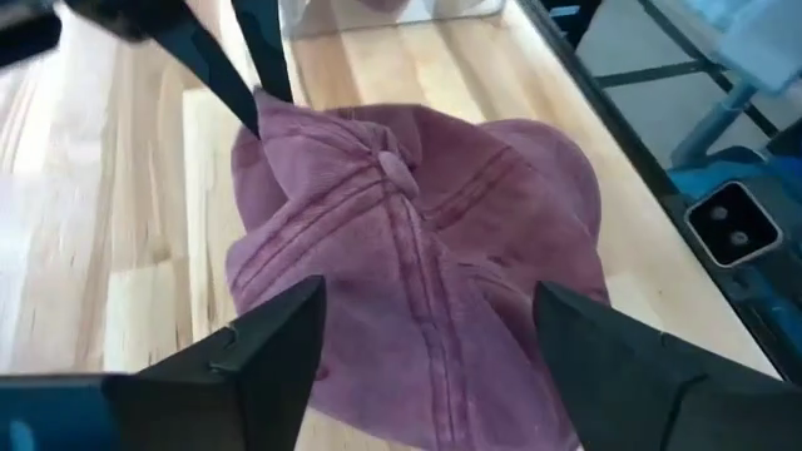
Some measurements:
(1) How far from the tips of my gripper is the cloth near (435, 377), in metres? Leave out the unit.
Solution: 0.031
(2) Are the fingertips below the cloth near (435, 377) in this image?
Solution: no
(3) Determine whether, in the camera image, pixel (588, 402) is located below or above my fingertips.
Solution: below
